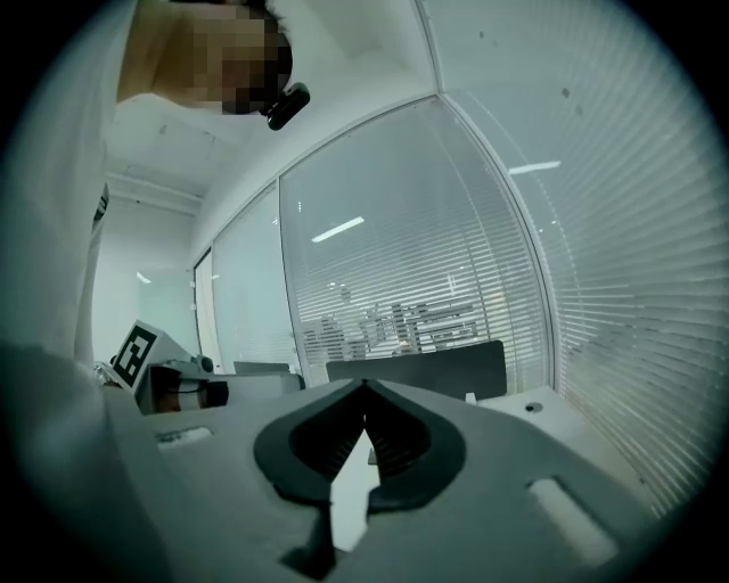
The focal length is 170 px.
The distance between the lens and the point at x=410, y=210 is 732mm.
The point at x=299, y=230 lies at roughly 998mm from the camera.
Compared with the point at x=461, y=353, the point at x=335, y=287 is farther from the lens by 288mm.
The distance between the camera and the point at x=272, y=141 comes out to 1198mm.
